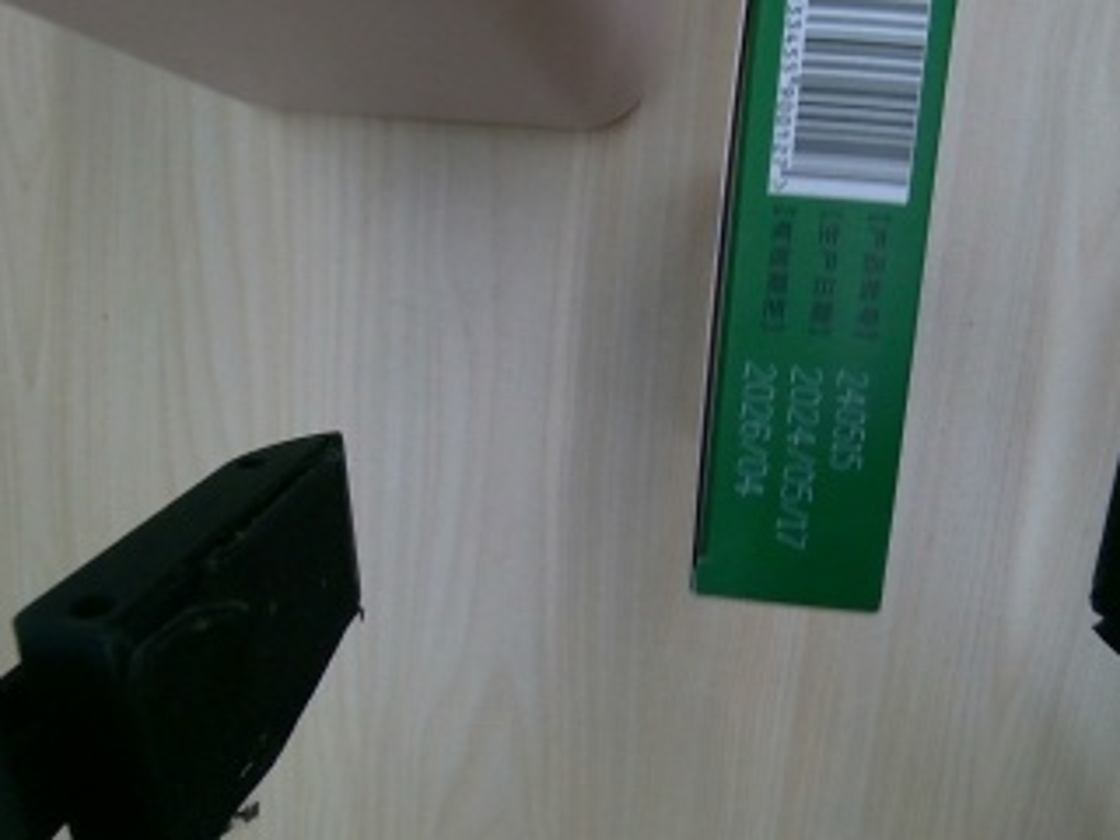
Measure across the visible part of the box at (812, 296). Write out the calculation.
Physical size ≈ 2.9 cm
Endpoints: (714, 285), (915, 308)
Apparent size = √((915 − 714)² + (308 − 285)²) = 202 px
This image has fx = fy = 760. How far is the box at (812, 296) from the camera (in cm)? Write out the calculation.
Depth = focal length × physical size / apparent size = 760 × 2.9 / 202 = 10.9 cm
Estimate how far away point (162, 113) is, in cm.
26.4
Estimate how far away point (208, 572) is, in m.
0.064
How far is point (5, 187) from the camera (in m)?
0.276
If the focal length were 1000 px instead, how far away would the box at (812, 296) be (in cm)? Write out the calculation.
Depth = focal length × physical size / apparent size = 1000 × 2.9 / 202 = 14.4 cm
